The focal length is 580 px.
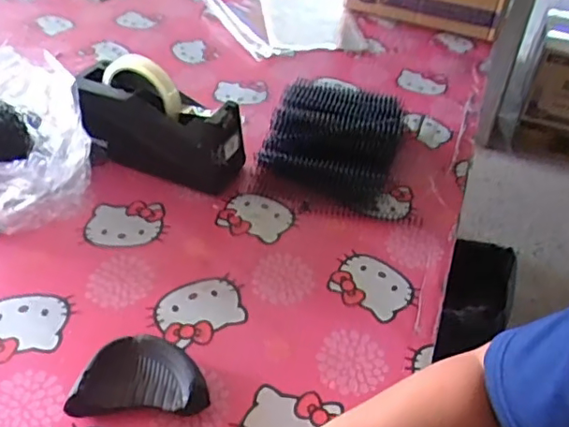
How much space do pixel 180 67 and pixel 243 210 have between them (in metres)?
0.348

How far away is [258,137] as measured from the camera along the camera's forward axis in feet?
2.625

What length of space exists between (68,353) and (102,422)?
0.077 m

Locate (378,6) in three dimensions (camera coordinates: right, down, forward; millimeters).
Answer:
(182, -401, 1113)

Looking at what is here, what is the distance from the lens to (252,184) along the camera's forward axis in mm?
687

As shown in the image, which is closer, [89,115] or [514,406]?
[514,406]

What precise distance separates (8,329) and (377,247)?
0.371m

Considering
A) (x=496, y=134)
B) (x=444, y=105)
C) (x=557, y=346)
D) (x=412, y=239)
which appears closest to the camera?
(x=557, y=346)

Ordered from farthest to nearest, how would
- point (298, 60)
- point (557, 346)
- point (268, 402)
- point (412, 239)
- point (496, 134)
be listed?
point (496, 134)
point (298, 60)
point (412, 239)
point (268, 402)
point (557, 346)

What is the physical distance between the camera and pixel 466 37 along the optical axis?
1.045m

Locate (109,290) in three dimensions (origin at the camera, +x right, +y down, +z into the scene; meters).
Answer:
(-0.169, 0.074, 0.555)

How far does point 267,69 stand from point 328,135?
27.4cm

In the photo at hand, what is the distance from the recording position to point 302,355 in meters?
0.515

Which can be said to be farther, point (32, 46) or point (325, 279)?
point (32, 46)

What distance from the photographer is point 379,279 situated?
0.593 meters

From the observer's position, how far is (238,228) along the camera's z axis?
63.3cm

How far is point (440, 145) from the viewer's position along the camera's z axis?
80.1 centimetres

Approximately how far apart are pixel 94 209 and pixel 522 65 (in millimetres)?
2235

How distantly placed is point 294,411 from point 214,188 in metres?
0.303

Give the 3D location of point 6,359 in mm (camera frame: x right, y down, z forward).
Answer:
(-235, 123, 487)

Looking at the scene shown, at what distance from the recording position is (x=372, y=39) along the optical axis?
1.030 meters

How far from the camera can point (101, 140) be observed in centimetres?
68.2

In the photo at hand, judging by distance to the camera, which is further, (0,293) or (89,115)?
(89,115)
